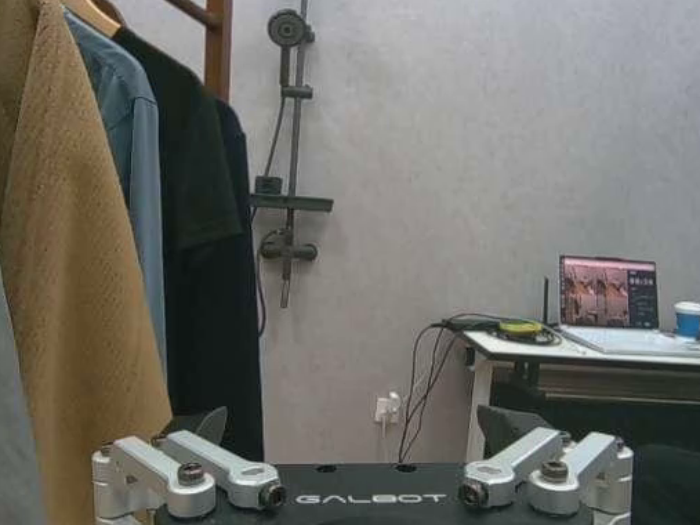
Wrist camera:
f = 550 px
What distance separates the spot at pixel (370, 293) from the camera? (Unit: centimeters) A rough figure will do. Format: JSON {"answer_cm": 195}
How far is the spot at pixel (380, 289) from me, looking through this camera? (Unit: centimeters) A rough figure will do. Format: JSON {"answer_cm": 195}
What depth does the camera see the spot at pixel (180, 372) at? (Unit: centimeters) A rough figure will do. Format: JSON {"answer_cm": 70}
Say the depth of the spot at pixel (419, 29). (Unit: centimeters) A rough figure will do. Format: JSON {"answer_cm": 190}
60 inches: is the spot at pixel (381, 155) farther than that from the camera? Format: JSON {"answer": true}
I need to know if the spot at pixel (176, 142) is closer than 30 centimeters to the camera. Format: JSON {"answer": false}
